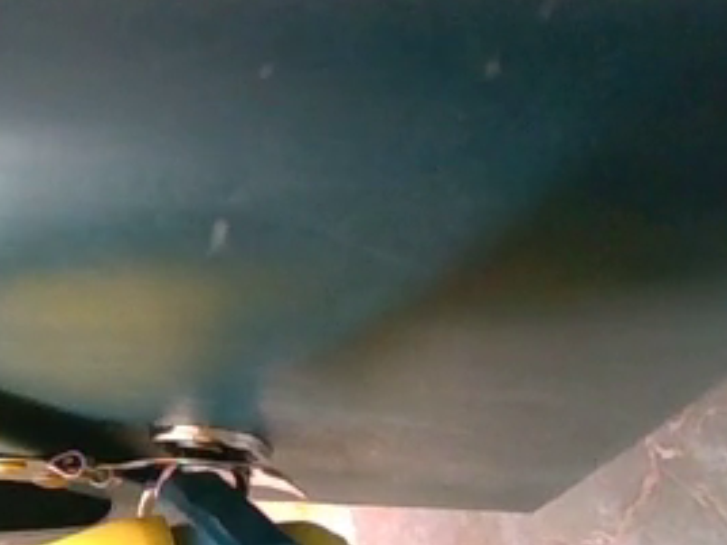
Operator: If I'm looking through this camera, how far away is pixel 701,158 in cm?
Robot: 4.7 cm
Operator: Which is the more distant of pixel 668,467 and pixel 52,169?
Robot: pixel 668,467
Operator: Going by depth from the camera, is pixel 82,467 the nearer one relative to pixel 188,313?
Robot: no
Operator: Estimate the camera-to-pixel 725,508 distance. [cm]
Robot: 19.5 cm
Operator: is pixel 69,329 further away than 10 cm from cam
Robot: no
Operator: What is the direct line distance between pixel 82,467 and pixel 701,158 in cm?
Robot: 8.7 cm
